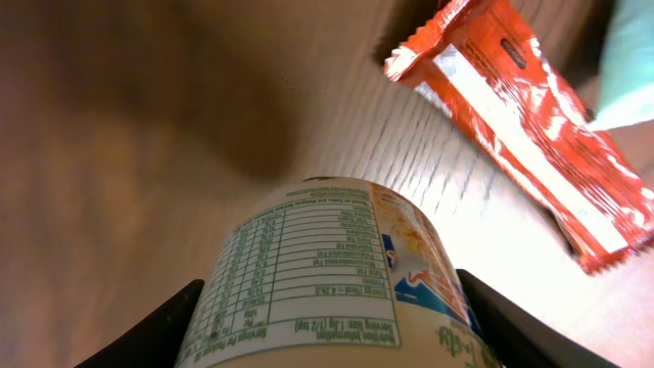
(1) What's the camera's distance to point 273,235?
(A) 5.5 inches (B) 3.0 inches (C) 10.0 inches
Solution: (B)
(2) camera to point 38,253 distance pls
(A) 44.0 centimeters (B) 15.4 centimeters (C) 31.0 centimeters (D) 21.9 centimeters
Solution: (B)
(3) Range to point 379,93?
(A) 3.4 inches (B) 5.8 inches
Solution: (B)
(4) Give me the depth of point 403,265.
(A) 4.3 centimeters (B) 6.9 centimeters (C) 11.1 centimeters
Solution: (B)
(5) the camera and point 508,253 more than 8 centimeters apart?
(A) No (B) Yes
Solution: (B)
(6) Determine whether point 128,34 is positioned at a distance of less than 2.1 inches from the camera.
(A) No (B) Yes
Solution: (A)
